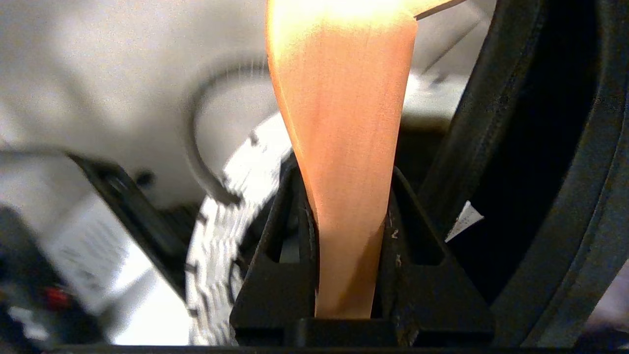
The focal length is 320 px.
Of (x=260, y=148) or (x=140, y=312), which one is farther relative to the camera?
(x=140, y=312)

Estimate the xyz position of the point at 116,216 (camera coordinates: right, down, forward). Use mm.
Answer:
(-260, 48, 414)

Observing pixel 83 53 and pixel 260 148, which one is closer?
pixel 260 148

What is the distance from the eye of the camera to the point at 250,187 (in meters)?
0.285

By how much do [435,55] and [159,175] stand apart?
570 millimetres

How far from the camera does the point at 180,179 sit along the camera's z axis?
61.9cm

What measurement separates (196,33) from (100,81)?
0.788 feet

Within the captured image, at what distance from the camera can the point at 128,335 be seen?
396mm

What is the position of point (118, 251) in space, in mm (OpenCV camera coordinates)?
(-255, 94, 409)

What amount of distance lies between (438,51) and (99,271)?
0.624 metres

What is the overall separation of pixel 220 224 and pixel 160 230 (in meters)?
0.213

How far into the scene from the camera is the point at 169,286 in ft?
1.287

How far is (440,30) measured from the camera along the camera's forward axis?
1.827ft

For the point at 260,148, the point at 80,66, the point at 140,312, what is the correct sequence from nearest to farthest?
1. the point at 260,148
2. the point at 140,312
3. the point at 80,66

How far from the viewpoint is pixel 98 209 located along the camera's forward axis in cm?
41.4

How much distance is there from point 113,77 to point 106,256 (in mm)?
443

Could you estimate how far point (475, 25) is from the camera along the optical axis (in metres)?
0.546

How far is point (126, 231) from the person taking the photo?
0.408 meters

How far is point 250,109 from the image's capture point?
0.616 m

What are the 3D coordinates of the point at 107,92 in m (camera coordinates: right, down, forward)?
(-0.445, -0.185, 0.676)

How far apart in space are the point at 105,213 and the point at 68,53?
1.667 ft

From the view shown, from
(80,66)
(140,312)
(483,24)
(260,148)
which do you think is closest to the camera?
(260,148)

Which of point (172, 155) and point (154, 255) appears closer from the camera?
point (154, 255)
